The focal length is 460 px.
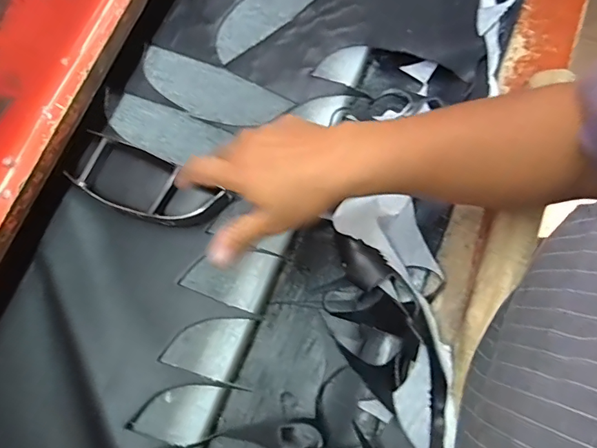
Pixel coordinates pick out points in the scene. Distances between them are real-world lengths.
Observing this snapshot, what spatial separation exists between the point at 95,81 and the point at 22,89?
0.067 metres

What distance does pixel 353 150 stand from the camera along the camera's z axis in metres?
0.327

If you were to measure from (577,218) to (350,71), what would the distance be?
30.4cm

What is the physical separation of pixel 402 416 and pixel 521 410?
0.191m

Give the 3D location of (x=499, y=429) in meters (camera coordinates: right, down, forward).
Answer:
(0.106, 0.108, 0.243)

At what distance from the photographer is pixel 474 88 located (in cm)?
49.2

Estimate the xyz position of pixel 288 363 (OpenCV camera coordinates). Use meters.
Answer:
(-0.010, 0.138, 0.463)

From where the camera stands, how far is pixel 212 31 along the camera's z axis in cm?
51.8

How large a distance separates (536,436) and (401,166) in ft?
0.583

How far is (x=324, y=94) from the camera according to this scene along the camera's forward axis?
1.615 feet

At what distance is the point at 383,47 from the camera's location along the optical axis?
1.661ft

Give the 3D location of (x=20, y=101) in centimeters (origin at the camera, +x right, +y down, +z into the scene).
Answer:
(-24.4, -10.8, 40.6)

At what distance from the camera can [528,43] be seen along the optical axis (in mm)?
513

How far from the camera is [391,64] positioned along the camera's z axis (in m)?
0.531

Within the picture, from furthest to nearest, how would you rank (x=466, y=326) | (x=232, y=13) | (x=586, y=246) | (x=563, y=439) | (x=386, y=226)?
(x=232, y=13) > (x=386, y=226) > (x=466, y=326) > (x=586, y=246) > (x=563, y=439)

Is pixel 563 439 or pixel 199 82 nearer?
pixel 563 439

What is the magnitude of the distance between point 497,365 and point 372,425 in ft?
0.606

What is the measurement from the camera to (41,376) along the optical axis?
443mm

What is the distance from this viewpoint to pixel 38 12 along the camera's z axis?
15.37 inches

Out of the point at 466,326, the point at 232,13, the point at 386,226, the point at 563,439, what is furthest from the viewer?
the point at 232,13

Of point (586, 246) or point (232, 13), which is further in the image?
point (232, 13)

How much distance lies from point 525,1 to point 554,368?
0.471 m

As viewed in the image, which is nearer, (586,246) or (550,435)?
(550,435)
